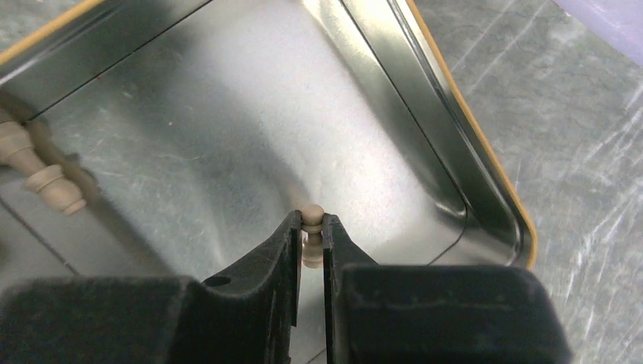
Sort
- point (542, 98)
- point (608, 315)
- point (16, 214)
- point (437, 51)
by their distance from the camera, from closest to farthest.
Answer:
1. point (437, 51)
2. point (16, 214)
3. point (542, 98)
4. point (608, 315)

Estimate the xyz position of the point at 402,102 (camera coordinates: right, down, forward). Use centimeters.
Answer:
(4.1, -4.3, 18.1)

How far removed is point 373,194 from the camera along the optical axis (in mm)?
185

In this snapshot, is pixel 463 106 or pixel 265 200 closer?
pixel 463 106

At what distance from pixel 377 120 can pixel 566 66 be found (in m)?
0.134

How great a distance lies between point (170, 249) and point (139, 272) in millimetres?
19

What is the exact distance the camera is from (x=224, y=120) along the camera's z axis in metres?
0.161

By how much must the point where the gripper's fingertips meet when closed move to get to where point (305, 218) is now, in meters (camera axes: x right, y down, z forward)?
(-0.004, -0.002, -0.003)

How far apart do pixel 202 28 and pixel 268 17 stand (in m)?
0.032

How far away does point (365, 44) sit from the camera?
0.563ft

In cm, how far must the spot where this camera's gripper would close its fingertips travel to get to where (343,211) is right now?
3.6

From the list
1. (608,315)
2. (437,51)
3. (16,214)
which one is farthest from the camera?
(608,315)

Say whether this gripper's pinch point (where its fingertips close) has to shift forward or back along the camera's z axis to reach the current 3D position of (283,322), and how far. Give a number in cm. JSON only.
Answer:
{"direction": "back", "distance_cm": 6.0}

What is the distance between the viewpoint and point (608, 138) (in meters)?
0.223

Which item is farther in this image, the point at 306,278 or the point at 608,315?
the point at 608,315

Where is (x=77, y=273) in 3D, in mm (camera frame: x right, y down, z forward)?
(-120, 45, 156)

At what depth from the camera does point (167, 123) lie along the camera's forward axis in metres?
0.155

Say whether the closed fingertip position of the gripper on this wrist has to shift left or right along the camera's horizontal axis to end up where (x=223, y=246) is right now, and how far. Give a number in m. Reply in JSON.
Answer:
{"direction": "left", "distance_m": 0.048}

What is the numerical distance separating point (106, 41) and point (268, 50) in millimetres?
69

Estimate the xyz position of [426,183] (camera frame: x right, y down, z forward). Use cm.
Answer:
(5.8, 0.2, 19.1)

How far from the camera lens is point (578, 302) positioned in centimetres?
23.7

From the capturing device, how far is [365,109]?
0.582 ft

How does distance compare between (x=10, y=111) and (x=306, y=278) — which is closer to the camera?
(x=10, y=111)

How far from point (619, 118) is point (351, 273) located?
0.909 feet

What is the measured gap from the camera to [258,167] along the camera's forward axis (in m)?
0.168

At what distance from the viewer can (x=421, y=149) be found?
0.615 ft

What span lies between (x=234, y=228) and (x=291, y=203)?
1.25 inches
